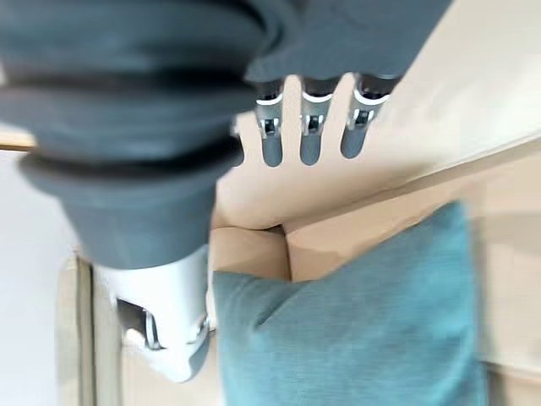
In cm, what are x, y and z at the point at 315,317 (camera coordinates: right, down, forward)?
(5.7, 10.0, 26.5)

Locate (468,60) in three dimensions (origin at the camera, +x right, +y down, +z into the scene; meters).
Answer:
(0.149, -0.111, 0.188)

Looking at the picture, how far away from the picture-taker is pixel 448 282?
21.7 centimetres

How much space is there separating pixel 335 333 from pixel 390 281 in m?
0.07

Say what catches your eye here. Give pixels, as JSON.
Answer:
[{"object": "cream sofa", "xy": [474, 94]}]

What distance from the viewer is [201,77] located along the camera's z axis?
4.9 centimetres

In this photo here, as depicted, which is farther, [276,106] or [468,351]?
[468,351]

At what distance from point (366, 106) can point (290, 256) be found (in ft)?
1.39

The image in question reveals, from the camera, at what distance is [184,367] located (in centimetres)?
8.4

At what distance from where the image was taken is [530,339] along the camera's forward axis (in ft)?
0.72

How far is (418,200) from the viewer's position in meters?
0.31

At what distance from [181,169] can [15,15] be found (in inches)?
1.27

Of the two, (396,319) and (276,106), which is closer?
(276,106)

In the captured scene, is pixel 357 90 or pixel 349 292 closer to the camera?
pixel 357 90

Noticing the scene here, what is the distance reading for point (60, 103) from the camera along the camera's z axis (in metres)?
0.04

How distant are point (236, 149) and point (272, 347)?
26.4 centimetres

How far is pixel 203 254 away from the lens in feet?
0.24

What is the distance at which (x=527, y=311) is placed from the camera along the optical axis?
22.2 cm
